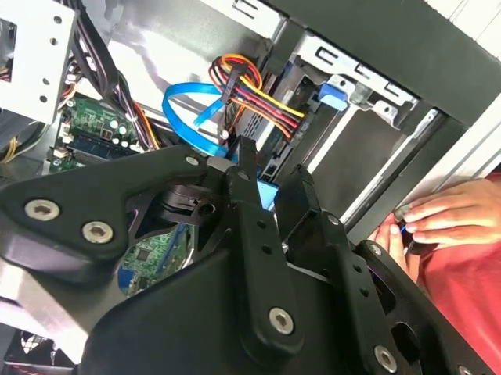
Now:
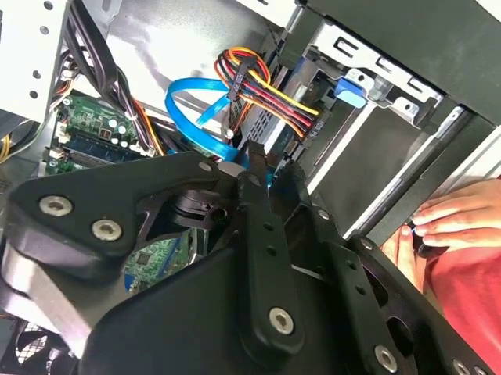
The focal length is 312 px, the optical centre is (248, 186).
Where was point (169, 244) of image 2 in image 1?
[168, 241]
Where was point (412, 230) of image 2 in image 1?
[404, 227]
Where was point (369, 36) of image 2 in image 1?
[346, 46]
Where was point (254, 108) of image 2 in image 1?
[246, 110]
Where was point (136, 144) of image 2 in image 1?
[136, 144]
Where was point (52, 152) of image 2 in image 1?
[56, 152]
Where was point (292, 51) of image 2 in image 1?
[277, 59]
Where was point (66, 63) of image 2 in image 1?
[71, 68]
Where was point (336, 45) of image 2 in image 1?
[317, 54]
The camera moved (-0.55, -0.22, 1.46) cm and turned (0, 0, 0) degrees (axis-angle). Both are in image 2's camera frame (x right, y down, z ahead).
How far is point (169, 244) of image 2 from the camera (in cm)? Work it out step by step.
Match in image 1: (168, 241)
Lens distortion: small
With the camera's turn undone = (168, 241) rotated by (0, 0, 0) degrees = (168, 241)
Disparity in y = 241 - 244 = -3 px, too small to triangulate
Depth by eye ≈ 40.3 cm
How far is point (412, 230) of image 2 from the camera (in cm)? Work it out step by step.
Match in image 1: (404, 227)
Lens distortion: small
With the camera's turn undone = (404, 227) rotated by (0, 0, 0) degrees = (404, 227)
Disparity in x = 404 - 412 = -8 px, too small to triangulate
Depth by eye ≈ 43.4 cm
